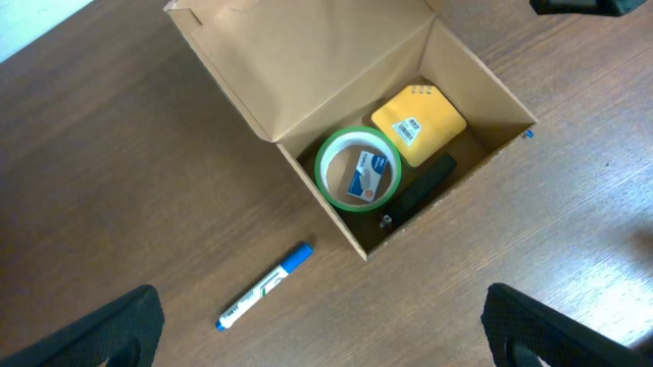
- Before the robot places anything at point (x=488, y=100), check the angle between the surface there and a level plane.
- 89 degrees
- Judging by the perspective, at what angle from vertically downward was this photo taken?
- 11 degrees
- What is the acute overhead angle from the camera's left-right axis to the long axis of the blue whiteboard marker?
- 41 degrees
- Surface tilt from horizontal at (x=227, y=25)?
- 10 degrees
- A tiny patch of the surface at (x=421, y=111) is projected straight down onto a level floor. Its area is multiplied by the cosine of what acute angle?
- 2 degrees
